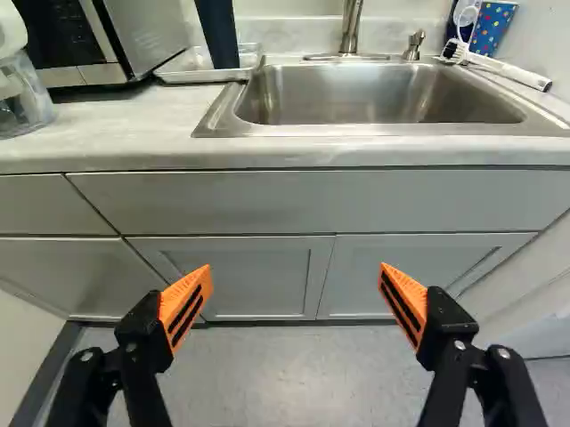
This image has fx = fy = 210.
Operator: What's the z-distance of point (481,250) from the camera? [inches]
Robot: approximately 21 inches
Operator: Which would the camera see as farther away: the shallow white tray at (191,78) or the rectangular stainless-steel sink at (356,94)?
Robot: the rectangular stainless-steel sink
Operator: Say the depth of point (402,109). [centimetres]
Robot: approximately 70 centimetres
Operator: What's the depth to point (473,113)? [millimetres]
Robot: approximately 490 millimetres
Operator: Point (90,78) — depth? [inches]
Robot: approximately 16 inches
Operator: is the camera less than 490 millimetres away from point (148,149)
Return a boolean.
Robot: true
